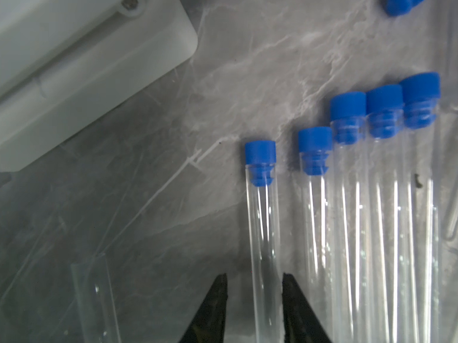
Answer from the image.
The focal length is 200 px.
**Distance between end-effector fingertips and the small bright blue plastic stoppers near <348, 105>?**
8.9 centimetres

